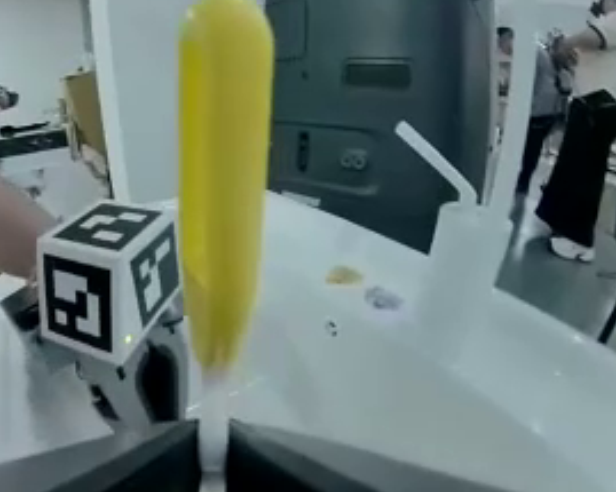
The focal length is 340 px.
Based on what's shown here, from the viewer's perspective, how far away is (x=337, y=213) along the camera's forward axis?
0.729 metres

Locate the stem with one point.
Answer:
(214, 465)

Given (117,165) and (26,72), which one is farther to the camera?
(26,72)

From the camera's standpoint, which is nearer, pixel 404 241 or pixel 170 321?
pixel 170 321

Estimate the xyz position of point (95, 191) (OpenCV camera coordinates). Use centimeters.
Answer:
(-63.6, -17.5, 91.2)

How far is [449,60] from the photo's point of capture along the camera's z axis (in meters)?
0.574

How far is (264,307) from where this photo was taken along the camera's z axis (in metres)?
0.432

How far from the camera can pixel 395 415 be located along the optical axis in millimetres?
303

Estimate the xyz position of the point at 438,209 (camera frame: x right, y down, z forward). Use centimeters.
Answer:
(23.9, -6.7, 64.0)

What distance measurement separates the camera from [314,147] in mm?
713

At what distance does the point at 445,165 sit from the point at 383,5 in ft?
1.492

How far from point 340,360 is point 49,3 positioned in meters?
3.634

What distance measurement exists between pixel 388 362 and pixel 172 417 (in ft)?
0.638

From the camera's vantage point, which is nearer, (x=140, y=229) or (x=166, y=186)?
(x=140, y=229)

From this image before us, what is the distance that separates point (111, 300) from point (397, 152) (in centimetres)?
57.9

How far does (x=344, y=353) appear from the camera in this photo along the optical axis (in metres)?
0.348

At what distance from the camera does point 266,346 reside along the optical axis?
425 mm

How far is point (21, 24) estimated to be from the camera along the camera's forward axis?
2025 millimetres
